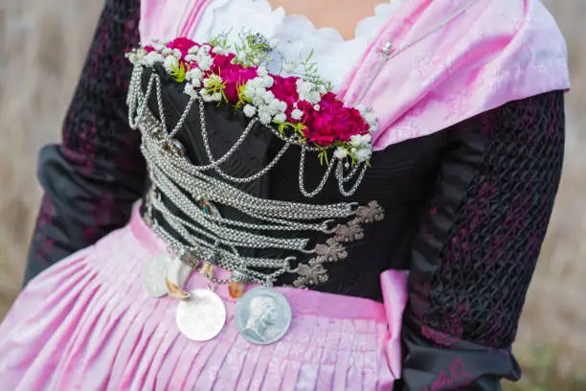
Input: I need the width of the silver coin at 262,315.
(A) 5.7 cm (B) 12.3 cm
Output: (A)
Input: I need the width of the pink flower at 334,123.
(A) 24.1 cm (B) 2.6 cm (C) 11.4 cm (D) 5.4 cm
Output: (D)
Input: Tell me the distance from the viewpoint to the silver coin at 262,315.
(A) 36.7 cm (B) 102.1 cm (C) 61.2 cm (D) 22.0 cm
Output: (B)
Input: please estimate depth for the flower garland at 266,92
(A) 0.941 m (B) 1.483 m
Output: (A)
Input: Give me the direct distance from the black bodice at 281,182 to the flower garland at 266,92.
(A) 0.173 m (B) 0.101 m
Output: (B)
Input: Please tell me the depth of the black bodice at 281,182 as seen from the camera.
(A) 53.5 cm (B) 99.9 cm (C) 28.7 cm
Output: (B)
